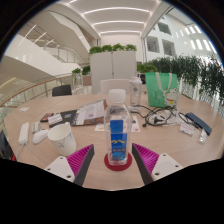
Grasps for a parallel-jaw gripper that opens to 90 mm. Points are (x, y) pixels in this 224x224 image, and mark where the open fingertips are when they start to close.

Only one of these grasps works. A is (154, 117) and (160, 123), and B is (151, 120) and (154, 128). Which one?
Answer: A

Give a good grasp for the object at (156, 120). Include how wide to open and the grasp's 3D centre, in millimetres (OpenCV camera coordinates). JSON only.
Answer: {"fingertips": [[153, 117], [157, 123]], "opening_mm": 56, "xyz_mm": [222, 47, 412]}

